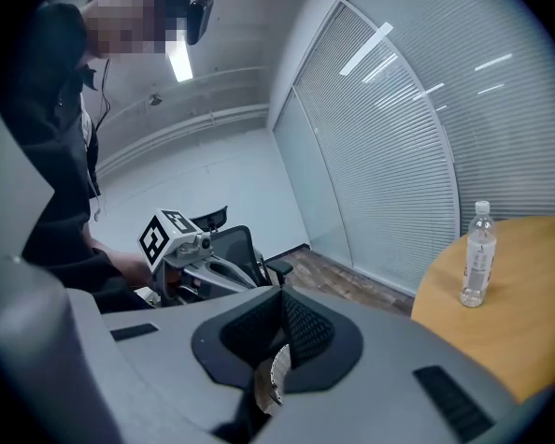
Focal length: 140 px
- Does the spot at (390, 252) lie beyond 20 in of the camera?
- Yes.
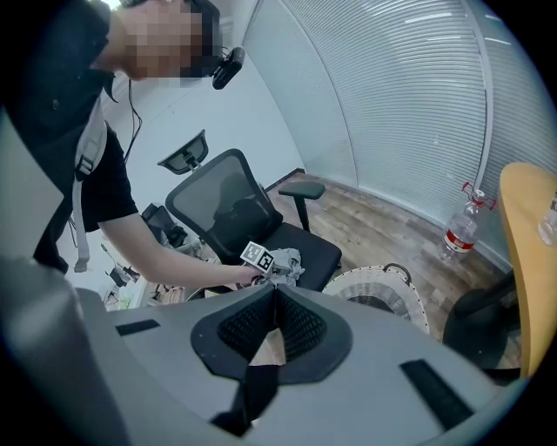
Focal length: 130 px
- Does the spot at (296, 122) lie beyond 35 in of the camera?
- Yes.
